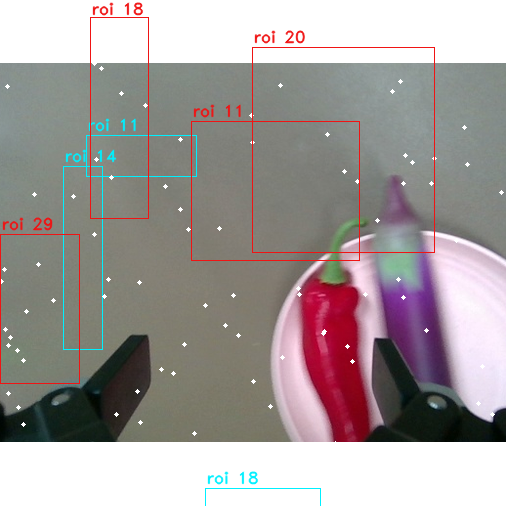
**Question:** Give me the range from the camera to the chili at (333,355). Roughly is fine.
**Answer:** 260 millimetres.

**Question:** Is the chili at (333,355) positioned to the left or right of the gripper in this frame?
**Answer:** Right.

